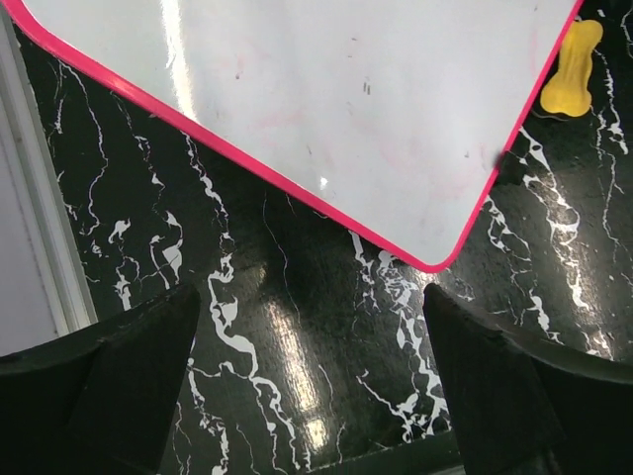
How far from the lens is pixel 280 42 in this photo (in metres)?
0.18

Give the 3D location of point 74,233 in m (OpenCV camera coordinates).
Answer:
(-0.195, -0.007, 0.306)

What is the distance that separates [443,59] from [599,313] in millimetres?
239

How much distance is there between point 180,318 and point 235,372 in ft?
0.66

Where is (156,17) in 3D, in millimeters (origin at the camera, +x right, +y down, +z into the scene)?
(-63, -88, 149)

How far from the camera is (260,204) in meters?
0.31

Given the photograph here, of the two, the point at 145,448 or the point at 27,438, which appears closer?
the point at 27,438

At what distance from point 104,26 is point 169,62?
0.03m

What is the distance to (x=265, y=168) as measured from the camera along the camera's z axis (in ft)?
0.62

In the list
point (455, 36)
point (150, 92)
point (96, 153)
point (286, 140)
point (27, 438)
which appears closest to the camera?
point (27, 438)

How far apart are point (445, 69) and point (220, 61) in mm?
139

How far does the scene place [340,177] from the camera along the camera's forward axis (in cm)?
21.1

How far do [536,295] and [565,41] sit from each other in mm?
197

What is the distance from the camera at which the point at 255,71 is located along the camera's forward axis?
17.4 cm

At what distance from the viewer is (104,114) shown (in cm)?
30.7

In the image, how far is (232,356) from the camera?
0.31 m

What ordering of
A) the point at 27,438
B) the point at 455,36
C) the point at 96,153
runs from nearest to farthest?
the point at 27,438
the point at 455,36
the point at 96,153

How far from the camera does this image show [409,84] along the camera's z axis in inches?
8.68

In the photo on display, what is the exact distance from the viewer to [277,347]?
0.31 metres

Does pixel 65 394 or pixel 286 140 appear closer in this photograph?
pixel 65 394

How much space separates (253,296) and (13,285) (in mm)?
178

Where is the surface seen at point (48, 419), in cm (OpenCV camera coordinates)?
(-4.6, 3.0, 6.5)
